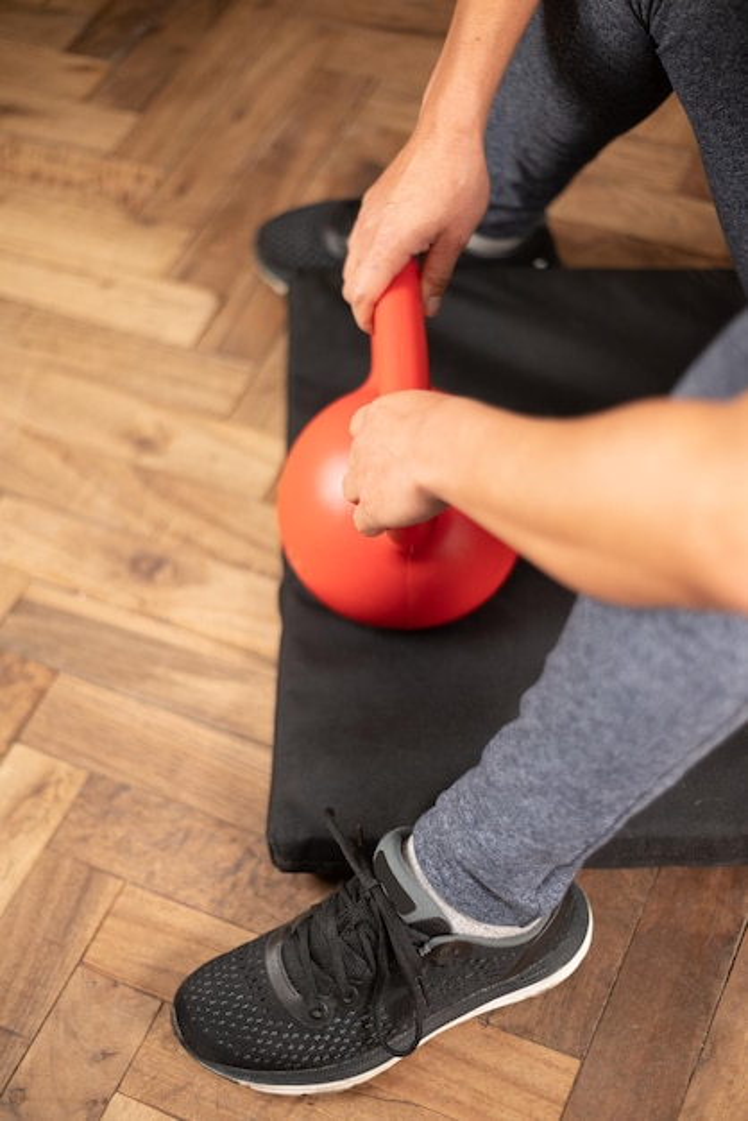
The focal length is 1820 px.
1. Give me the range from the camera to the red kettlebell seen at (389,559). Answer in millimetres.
Around 1223 mm.
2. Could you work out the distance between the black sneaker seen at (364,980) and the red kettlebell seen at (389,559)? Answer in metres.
roughly 0.28 m
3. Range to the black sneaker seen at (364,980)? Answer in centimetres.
The black sneaker seen at (364,980) sits about 113 cm away.
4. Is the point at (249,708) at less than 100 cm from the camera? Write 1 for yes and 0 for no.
0
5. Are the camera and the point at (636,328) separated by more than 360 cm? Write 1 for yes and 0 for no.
0
